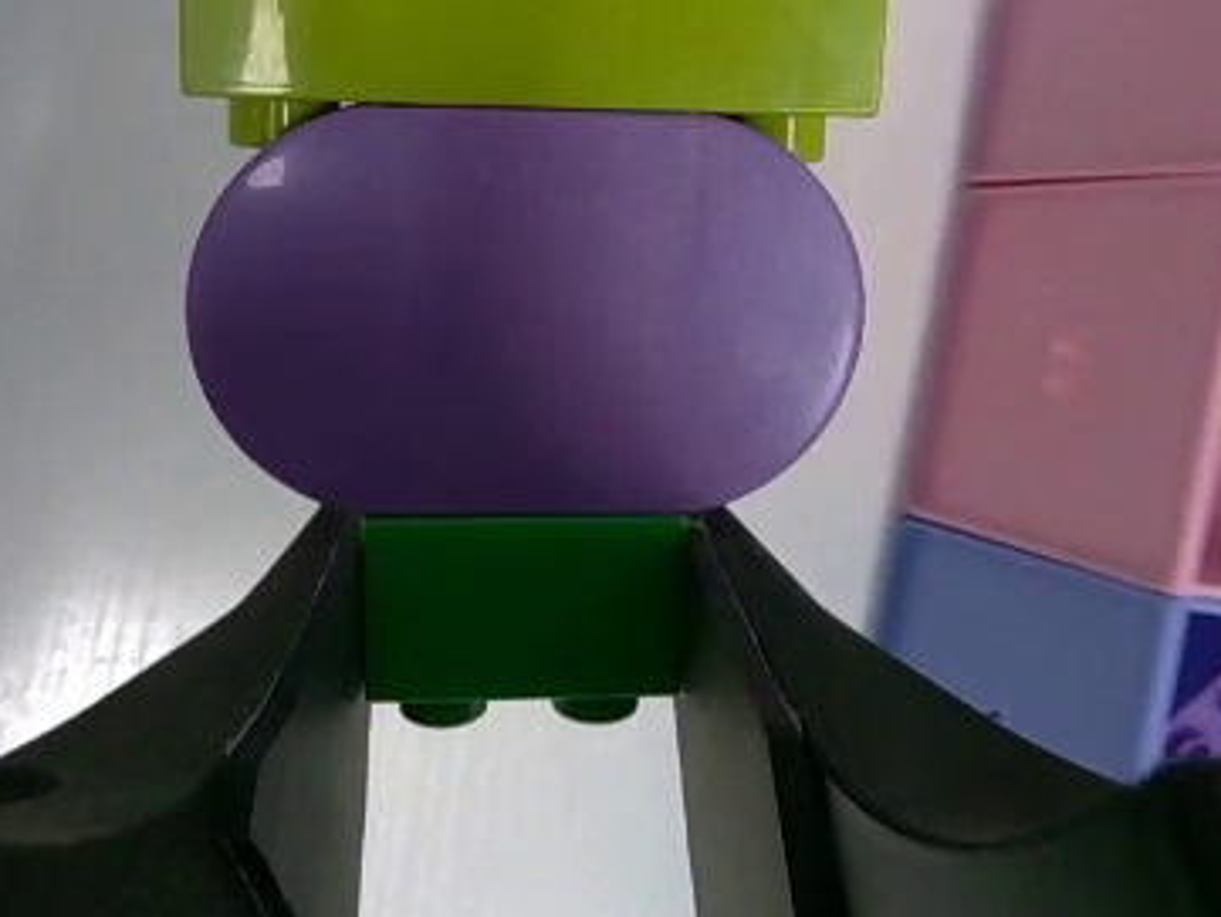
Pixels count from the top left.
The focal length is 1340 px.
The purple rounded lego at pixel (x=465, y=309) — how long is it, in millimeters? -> I'd say 61 millimeters.
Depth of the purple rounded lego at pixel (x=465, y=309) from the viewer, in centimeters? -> It's 12.0 centimeters away.
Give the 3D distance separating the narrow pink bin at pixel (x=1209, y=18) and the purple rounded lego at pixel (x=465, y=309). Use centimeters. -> Around 18.1 centimeters.
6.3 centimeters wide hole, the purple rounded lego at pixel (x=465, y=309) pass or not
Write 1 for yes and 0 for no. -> 1
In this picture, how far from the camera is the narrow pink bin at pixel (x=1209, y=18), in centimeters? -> About 23.7 centimeters.
